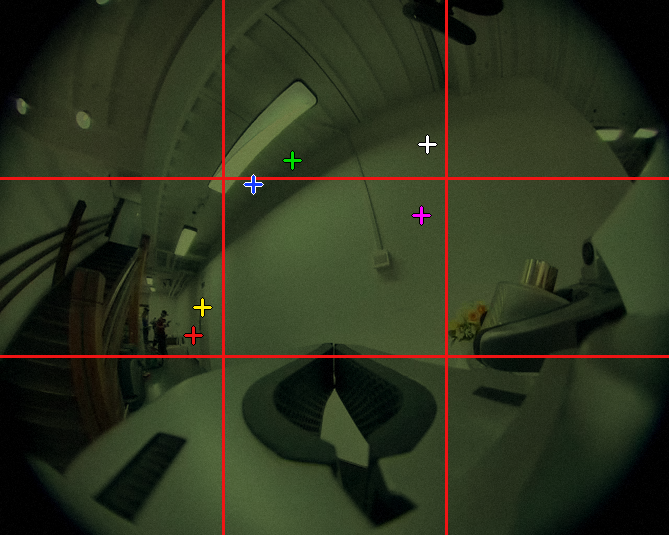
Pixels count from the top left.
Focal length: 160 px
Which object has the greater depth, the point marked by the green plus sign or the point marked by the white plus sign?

point marked by the green plus sign

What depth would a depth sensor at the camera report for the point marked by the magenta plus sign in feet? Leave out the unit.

2.5

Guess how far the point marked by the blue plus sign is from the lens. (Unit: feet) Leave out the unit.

5.5

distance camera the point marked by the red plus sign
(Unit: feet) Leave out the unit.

10.1

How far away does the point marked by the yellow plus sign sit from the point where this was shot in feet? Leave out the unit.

9.0

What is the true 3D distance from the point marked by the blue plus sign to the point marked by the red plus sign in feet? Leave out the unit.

13.3

